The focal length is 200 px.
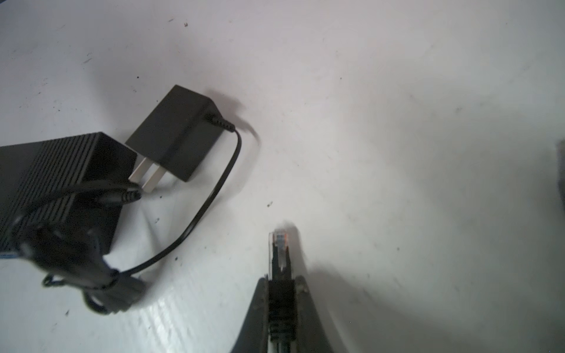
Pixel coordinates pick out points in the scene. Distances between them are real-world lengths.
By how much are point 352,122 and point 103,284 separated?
5.93 inches

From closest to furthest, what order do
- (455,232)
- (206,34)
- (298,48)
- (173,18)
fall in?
(455,232) < (298,48) < (206,34) < (173,18)

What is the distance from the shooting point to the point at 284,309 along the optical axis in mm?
84

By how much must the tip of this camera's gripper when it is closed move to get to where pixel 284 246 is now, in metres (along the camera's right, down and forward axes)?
(0.002, -0.015, 0.009)

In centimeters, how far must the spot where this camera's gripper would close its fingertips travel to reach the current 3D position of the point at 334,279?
2.7

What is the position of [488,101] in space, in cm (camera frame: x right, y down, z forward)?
(12.8, -4.2, 12.3)

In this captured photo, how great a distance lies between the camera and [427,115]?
0.12 metres

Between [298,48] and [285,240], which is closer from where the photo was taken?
[285,240]

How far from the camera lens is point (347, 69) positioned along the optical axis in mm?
149

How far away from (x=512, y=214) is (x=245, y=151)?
146 millimetres

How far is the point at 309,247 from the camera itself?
0.10m

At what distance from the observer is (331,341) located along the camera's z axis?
88 mm

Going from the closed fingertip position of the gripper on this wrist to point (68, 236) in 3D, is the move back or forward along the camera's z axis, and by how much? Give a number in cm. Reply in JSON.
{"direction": "back", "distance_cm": 2.4}

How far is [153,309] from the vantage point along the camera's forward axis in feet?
0.34

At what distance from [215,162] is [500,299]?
157 mm

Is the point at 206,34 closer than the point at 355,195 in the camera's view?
No

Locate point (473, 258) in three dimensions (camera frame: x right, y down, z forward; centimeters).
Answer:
(9.0, 3.7, 9.2)

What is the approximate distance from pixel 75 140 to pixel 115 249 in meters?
0.07

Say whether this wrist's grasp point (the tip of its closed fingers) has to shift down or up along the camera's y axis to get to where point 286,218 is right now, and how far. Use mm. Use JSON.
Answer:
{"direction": "up", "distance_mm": 27}

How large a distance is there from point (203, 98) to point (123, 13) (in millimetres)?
223

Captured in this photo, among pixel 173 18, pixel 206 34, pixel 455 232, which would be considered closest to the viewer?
pixel 455 232

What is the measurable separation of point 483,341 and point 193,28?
0.954ft

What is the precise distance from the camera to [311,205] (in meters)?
0.11

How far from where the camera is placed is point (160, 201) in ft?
0.42

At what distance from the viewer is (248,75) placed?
16.2cm

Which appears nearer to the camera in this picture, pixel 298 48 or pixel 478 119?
pixel 478 119

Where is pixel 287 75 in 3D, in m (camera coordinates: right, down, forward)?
(0.005, -0.072, 0.156)
